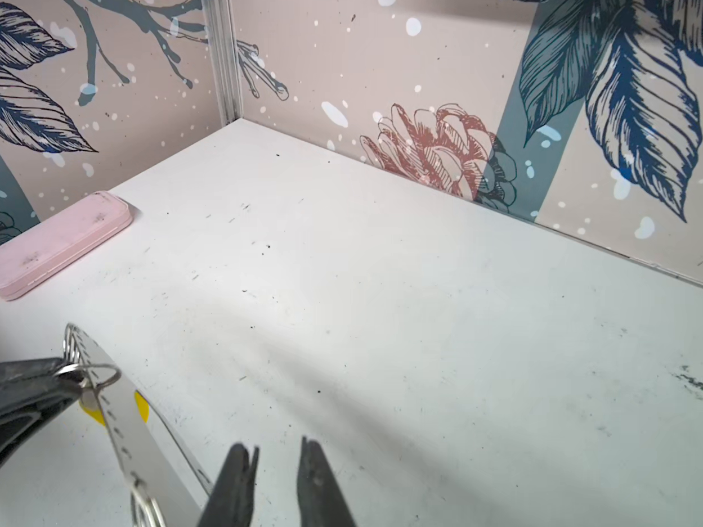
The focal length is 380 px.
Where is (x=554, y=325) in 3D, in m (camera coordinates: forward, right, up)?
(0.475, 0.214, -0.061)

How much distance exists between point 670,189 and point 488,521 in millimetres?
429

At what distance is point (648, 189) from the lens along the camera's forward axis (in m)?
0.544

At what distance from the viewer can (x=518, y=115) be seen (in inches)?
22.48

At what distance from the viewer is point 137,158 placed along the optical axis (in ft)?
2.267

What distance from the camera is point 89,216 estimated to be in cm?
50.6

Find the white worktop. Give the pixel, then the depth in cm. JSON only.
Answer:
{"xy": [379, 320], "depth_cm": 45.7}

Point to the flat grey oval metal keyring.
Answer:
(146,454)

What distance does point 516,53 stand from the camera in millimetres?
532

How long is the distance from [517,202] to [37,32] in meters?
0.763

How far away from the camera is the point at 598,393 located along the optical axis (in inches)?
16.69

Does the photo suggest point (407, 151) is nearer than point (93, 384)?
No

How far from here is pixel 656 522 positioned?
0.353 m

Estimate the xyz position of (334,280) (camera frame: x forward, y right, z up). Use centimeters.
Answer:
(49.5, -2.7, -1.9)

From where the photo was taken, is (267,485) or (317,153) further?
(317,153)

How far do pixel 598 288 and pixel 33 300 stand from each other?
701 millimetres

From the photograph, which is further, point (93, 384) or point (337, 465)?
point (337, 465)

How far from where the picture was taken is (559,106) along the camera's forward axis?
541mm

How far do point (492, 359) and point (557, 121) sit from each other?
0.315 meters
